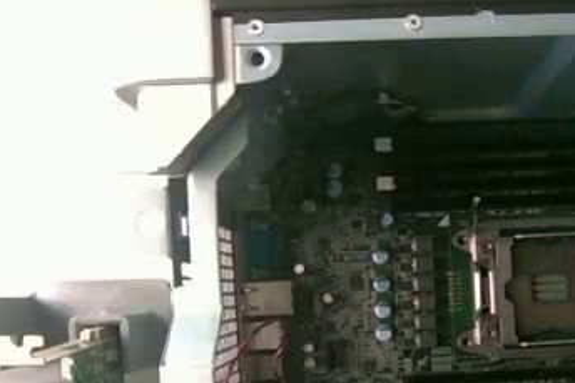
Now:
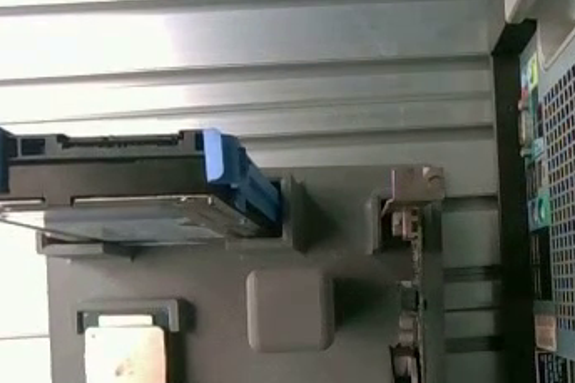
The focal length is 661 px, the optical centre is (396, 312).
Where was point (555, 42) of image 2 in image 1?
hidden
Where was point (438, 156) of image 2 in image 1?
hidden
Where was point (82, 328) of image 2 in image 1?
out of view
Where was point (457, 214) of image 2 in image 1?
hidden
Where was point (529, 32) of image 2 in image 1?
hidden
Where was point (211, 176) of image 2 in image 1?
out of view
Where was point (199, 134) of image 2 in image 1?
out of view
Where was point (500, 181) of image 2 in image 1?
hidden
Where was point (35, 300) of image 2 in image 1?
out of view
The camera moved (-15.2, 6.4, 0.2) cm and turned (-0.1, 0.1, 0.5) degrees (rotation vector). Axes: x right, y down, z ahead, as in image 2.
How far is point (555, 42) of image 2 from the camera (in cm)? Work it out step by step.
Same point in image 1: hidden, so can't triangulate
Depth ≈ 30.6 cm
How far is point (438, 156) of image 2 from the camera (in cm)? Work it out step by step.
Same point in image 1: hidden, so can't triangulate
Depth ≈ 37.1 cm
